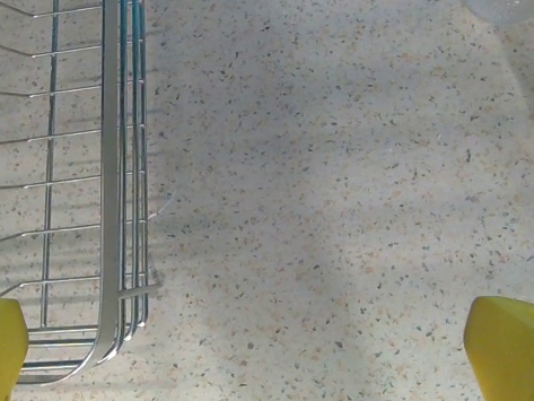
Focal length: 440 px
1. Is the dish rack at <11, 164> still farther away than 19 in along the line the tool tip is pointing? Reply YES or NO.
NO.
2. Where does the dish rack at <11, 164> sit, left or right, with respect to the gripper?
Left.
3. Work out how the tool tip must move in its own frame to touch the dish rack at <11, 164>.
Left by 6.5 in; down by 2.8 in; forward by 8.3 in.
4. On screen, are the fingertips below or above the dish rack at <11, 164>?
Below.
